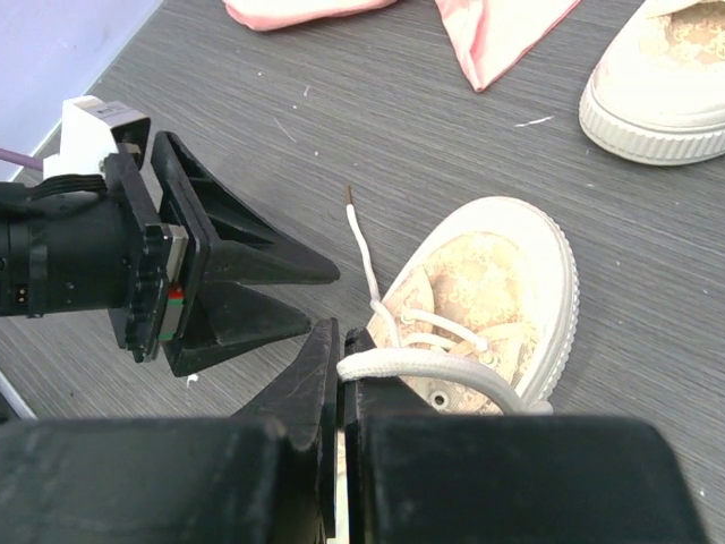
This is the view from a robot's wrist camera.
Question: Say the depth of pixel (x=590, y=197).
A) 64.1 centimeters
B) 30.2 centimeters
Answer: B

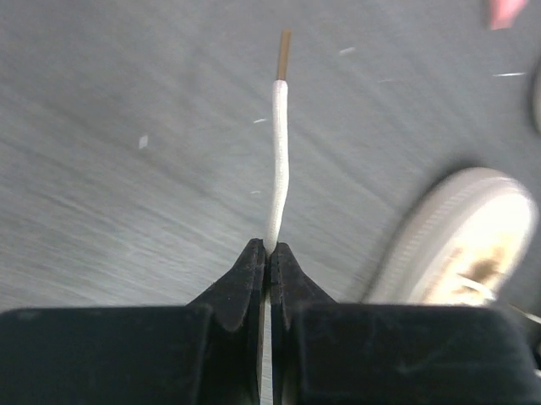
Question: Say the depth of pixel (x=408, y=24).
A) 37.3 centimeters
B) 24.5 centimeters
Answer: B

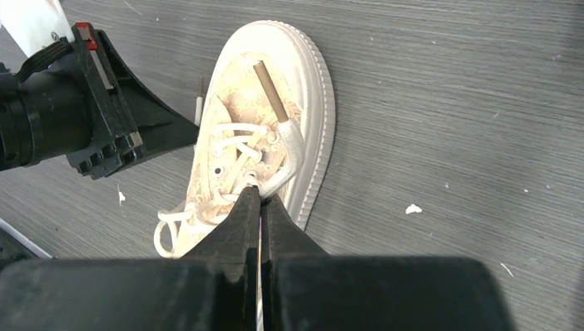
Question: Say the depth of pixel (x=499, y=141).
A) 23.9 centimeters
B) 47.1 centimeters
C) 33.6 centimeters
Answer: A

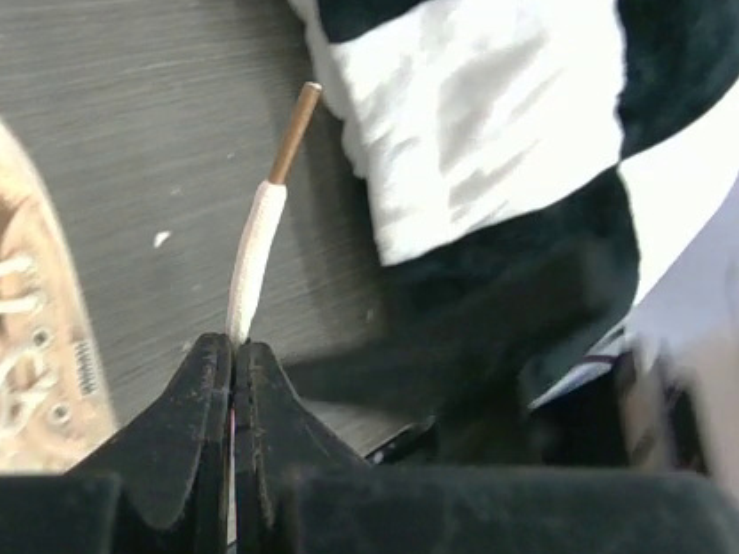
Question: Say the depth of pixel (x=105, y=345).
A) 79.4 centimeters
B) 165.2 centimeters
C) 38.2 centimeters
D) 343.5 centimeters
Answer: C

